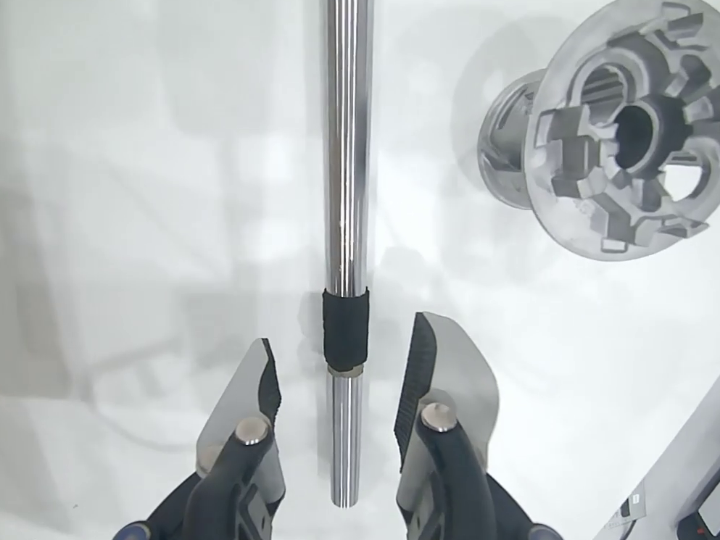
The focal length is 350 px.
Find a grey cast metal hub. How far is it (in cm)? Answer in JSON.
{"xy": [626, 124], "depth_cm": 7.6}
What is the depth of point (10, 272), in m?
0.141
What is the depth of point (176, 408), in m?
0.173
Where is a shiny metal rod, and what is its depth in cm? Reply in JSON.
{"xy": [352, 162], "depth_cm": 11.3}
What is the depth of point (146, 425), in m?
0.178
